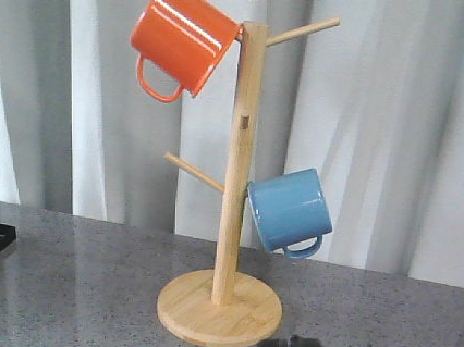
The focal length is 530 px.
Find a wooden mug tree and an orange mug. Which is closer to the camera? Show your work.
Wooden mug tree: at (219, 307), depth ≈ 55.6 cm
Orange mug: at (185, 37), depth ≈ 42.9 cm
Comparison: 42.9 < 55.6
Closer: orange mug
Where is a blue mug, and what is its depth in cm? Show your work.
Position in the image: (289, 207)
Opposite edges: (256, 224), (326, 208)
Apparent size = √((326 - 256)² + (224 - 208)²) = 72 px
Physical size ≈ 6.7 cm
Distance = focal length × physical size / apparent size = 530 × 6.7 / 72 = 49.3 cm
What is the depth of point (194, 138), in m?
0.669
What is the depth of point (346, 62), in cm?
57.9
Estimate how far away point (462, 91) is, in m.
0.594
